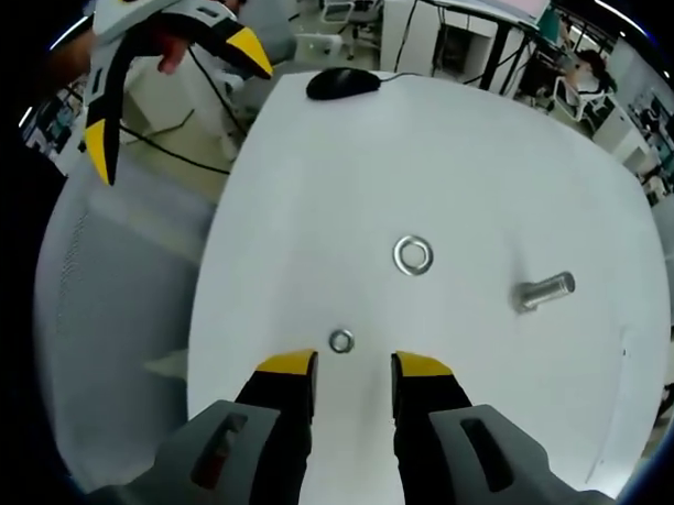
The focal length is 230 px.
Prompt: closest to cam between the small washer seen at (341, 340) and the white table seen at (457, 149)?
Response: The small washer.

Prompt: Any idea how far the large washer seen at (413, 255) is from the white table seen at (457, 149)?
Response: ~153 mm.

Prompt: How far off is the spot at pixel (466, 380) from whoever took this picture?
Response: ~148 mm.

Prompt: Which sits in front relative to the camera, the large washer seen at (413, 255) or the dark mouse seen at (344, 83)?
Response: The large washer.

